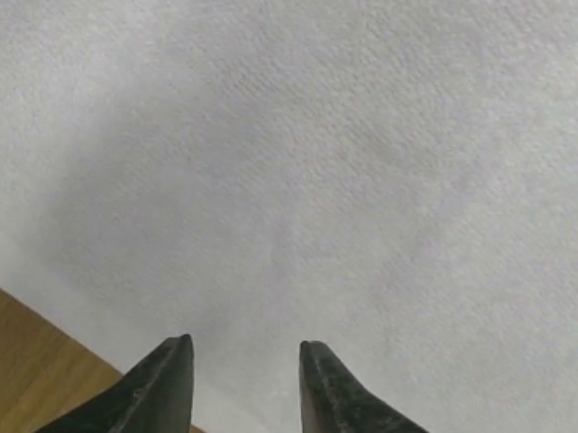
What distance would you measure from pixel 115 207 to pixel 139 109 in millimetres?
29

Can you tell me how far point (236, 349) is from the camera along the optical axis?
0.194 m

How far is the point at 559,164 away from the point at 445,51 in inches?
1.79

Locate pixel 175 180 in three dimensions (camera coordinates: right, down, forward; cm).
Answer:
(-3.2, -1.0, 17.4)

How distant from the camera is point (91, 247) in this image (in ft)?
0.593

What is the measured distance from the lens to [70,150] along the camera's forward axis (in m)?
0.171

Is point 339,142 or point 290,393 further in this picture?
point 290,393

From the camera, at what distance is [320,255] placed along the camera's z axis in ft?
0.601

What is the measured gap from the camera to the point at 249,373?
19.7 cm

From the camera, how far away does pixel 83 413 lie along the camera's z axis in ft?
0.308

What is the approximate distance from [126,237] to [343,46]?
0.080m

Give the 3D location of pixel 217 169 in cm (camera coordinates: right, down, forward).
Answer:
(-2.0, -1.3, 17.3)

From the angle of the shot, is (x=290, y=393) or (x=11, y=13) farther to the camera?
(x=290, y=393)

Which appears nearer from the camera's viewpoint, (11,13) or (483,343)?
(11,13)

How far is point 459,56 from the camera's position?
165 mm

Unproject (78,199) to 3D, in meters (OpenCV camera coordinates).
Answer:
(-0.060, -0.005, 0.176)

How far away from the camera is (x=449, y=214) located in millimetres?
179

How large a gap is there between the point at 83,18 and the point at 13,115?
0.107ft

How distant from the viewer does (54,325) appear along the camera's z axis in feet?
0.624

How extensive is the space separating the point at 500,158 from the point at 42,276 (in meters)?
0.136

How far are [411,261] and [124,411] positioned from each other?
0.110m
